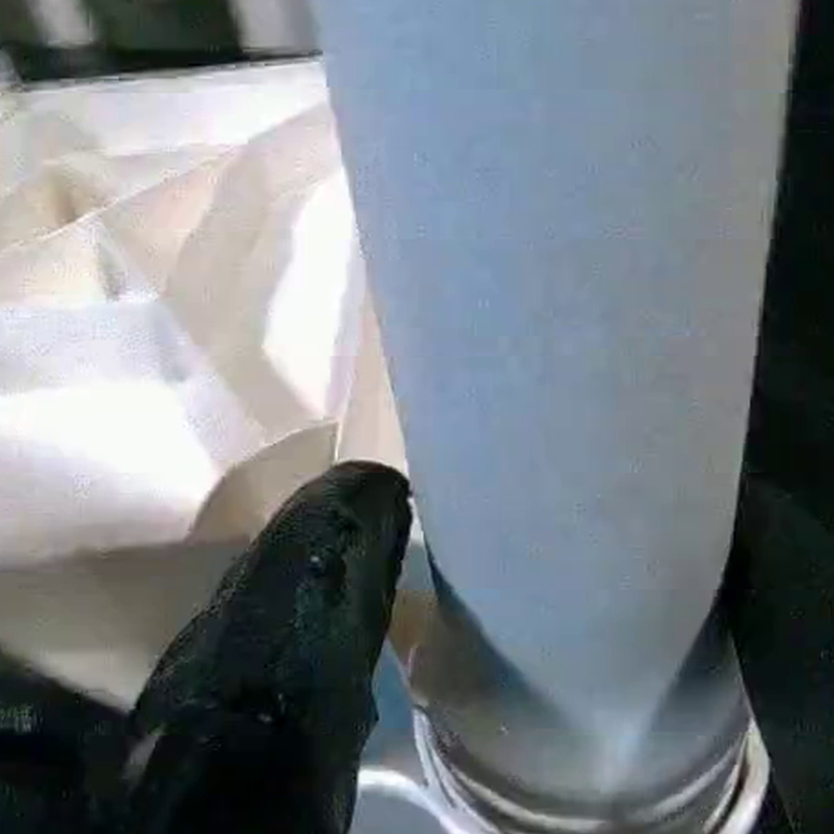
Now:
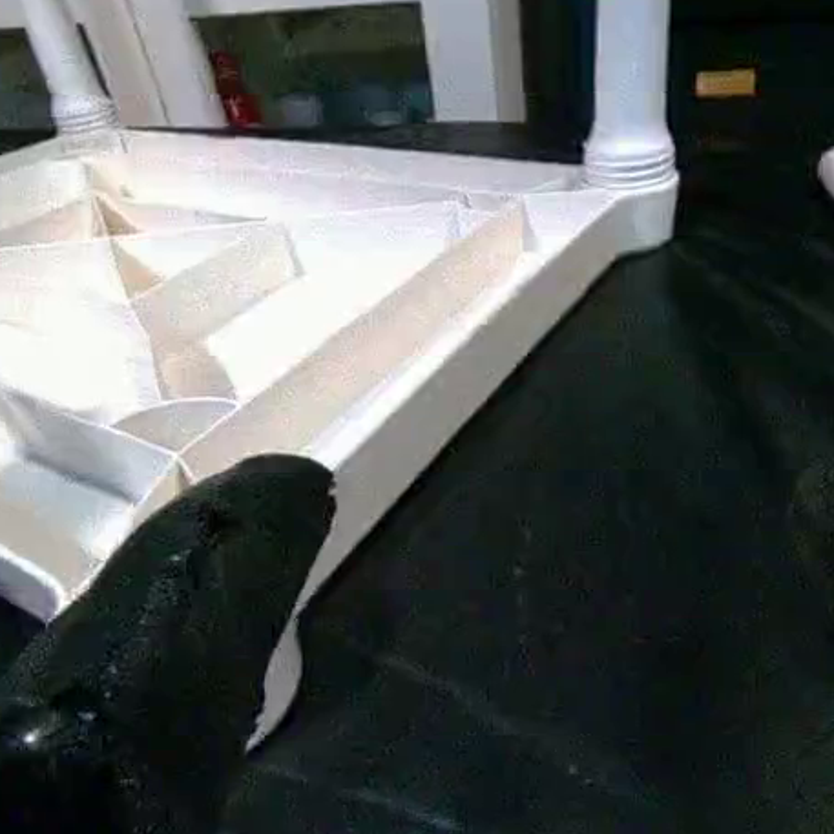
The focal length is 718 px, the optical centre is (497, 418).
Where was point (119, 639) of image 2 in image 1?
on the gripper
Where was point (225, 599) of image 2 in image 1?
on the gripper
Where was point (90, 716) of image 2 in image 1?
on the gripper
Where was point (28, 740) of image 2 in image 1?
on the gripper
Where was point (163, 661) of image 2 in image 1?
on the gripper
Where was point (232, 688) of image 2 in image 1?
on the gripper
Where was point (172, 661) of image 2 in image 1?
on the gripper
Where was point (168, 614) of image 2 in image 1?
on the gripper
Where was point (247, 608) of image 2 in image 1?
on the gripper
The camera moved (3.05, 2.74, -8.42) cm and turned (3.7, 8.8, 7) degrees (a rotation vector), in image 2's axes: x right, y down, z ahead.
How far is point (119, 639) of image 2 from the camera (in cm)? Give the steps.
Same point in image 1: it moves with the camera, so can't triangulate
Estimated depth ≈ 6.1 cm
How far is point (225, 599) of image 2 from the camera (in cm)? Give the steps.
Same point in image 1: it moves with the camera, so can't triangulate
Estimated depth ≈ 7.4 cm
